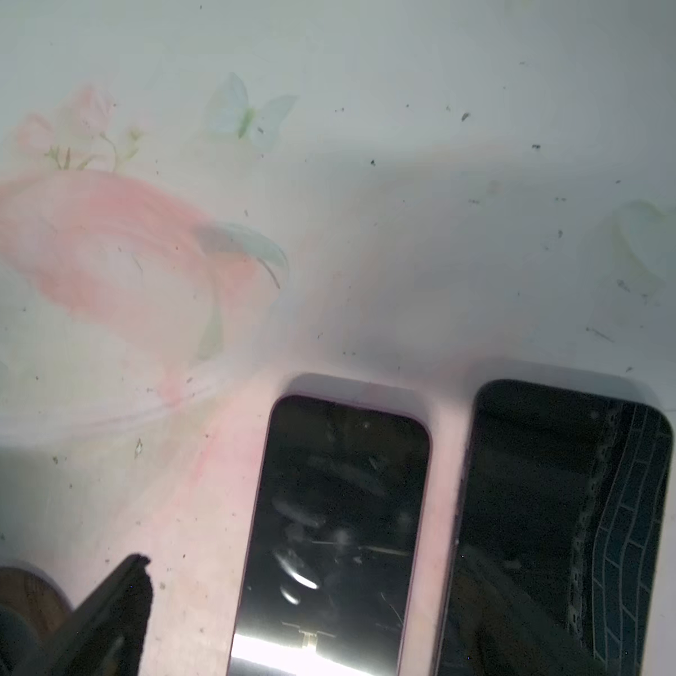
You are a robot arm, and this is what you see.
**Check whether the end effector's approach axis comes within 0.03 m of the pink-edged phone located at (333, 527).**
No

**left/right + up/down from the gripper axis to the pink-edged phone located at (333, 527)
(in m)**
right by 0.017, down by 0.049

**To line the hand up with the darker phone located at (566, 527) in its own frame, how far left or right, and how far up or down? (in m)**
right by 0.109, down by 0.038

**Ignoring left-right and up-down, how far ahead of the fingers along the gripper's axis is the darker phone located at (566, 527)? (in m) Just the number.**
0.044

